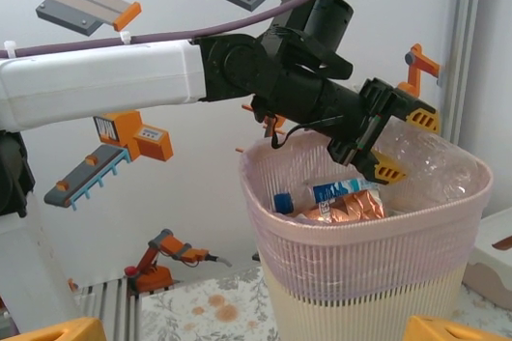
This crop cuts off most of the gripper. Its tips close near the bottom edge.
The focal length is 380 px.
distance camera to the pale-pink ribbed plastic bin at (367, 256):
34.0 cm
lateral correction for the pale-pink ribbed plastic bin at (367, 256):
right
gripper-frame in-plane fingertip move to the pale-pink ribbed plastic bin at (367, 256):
right 10.3 cm / down 12.6 cm
